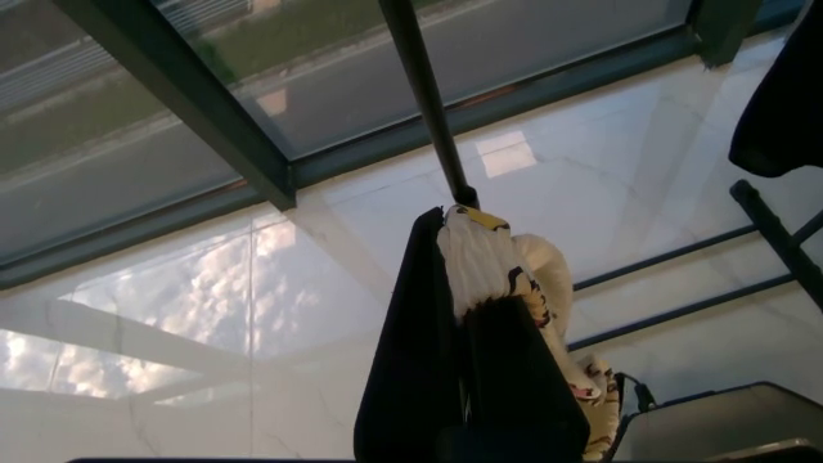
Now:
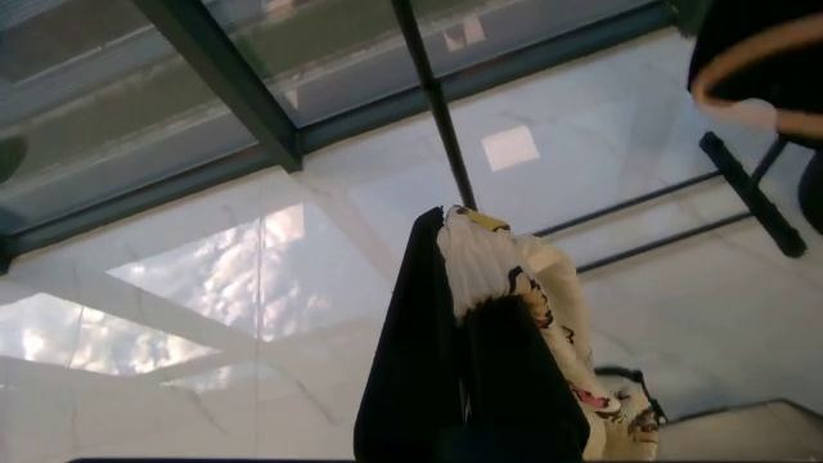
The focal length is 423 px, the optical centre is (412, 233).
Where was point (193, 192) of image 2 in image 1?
[175, 228]
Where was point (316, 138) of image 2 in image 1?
[311, 172]
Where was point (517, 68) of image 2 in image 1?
[528, 98]
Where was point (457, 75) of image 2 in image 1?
[462, 104]
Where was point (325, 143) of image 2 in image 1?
[319, 176]
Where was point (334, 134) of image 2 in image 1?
[329, 167]
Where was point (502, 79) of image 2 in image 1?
[511, 109]
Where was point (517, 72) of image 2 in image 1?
[528, 102]
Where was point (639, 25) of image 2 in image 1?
[661, 52]
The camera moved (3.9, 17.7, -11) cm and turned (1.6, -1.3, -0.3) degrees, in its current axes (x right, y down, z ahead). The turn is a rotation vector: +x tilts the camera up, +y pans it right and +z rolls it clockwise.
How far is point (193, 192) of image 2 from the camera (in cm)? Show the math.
In image 1: (175, 228)
Lens distortion: small
Without the rotation = (175, 228) rotated by (-1.6, 1.3, 0.3) degrees = (187, 239)
Parallax in y = 239 - 192 = 47 px
Pixels from centre = 239 - 233 = 6 px
Depth = (focal length * move down - pixels from centre * move ahead) / parallax = (423 * 17.7 - 6 * (-11)) / 47 = (7487.1 - (-66)) / 47 = 7553.1 / 47 = 160.7 cm
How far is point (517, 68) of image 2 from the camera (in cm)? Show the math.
In image 1: (528, 98)
Lens distortion: small
Without the rotation = (528, 98) rotated by (-1.6, 1.3, 0.3) degrees = (538, 111)
Parallax in y = 111 - 68 = 43 px
Pixels from centre = 111 - 233 = -122 px
Depth = (focal length * move down - pixels from centre * move ahead) / parallax = (423 * 17.7 - (-122) * (-11)) / 43 = (7487.1 - 1342) / 43 = 6145.1 / 43 = 142.9 cm
